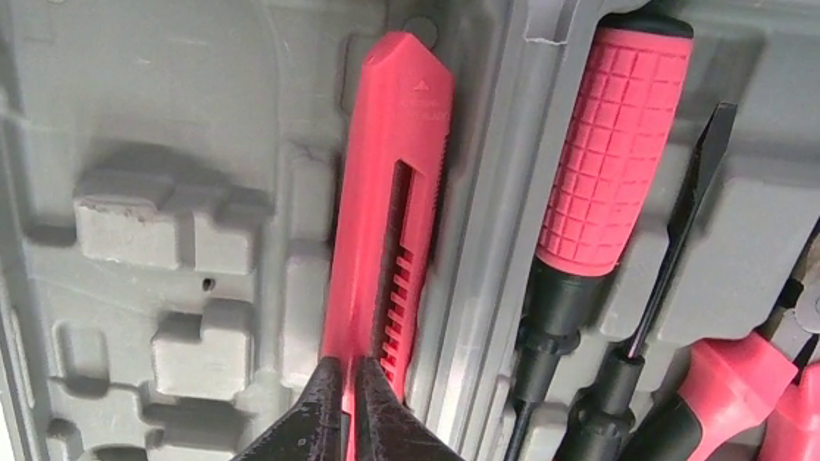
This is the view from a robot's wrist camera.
[request] Tallying items from right to left across the image, does the red-handled screwdriver at <607, 141> get tallied before the flat red utility knife at <387, 171>?
Options: no | yes
[reply] yes
[request] If the image were rotated 90 degrees counterclockwise, would the red-handled screwdriver at <607, 141> be above or below the flat red utility knife at <387, 171>?
Options: above | below
[reply] above
